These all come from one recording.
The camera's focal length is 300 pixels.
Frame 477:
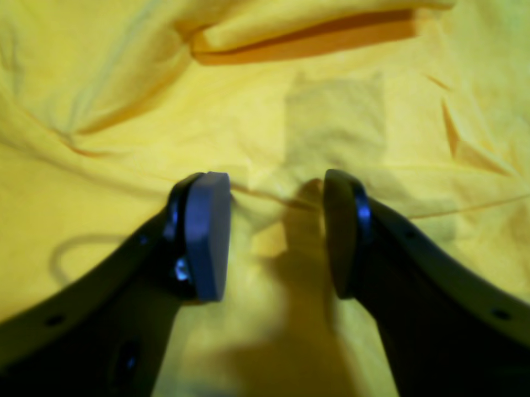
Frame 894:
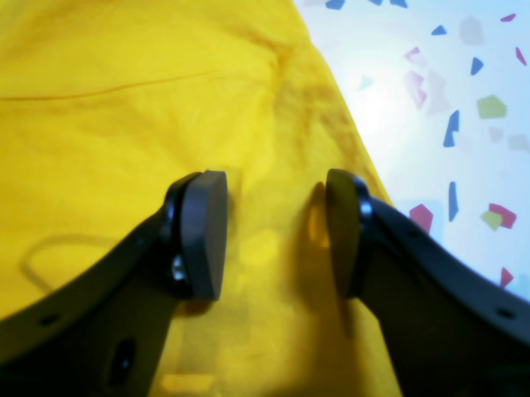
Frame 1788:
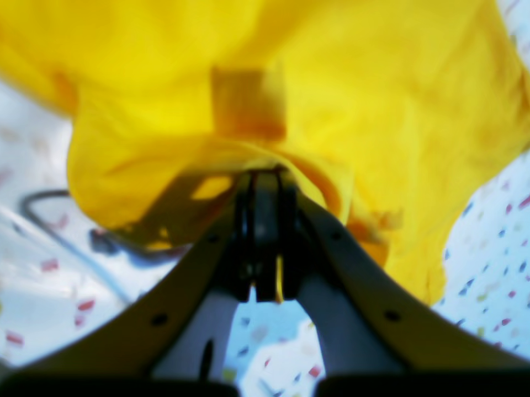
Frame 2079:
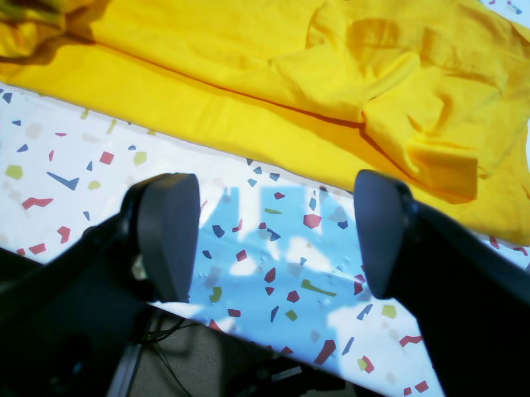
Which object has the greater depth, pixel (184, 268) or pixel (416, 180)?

Pixel (416, 180)

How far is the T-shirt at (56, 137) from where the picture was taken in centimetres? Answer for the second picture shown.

Roughly 11.8cm

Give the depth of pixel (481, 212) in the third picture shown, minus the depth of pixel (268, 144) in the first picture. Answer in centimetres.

13.4cm

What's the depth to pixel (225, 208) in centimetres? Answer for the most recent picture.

Roughly 24.5cm

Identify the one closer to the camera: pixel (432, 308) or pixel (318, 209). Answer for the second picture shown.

Pixel (432, 308)

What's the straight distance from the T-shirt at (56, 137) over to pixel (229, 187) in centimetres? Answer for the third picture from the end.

Roughly 6.9cm

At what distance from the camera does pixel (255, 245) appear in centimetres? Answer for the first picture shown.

Roughly 11.7cm

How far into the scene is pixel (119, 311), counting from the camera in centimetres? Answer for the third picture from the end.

Roughly 6.5cm

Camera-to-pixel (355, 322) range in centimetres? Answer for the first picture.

Roughly 12.5cm

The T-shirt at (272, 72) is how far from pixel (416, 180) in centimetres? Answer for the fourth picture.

Roughly 14.8cm

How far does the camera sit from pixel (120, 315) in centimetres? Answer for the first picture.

Roughly 6.5cm

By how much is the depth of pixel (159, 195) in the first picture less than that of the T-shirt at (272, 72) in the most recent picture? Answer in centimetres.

11.8cm

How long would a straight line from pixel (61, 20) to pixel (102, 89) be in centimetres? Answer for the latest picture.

Roughly 6.3cm

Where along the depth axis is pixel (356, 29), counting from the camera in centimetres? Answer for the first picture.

Roughly 13.8cm

